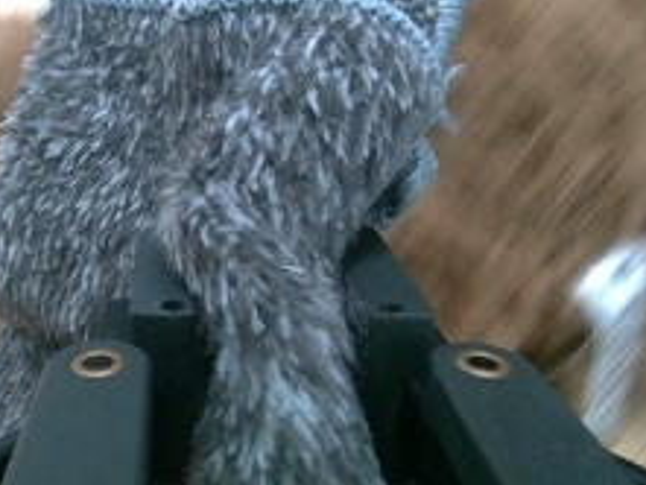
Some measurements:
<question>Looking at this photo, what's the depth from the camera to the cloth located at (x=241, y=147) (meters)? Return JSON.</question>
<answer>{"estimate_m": 0.095}</answer>
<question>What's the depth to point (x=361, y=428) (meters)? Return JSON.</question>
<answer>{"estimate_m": 0.074}</answer>
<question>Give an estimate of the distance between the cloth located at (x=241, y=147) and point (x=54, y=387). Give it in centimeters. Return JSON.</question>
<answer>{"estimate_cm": 4.5}</answer>
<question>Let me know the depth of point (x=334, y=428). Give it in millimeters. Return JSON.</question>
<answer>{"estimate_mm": 71}</answer>
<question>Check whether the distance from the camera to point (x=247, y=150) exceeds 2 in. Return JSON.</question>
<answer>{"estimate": true}</answer>
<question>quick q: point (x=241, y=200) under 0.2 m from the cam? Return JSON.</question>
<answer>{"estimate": true}</answer>
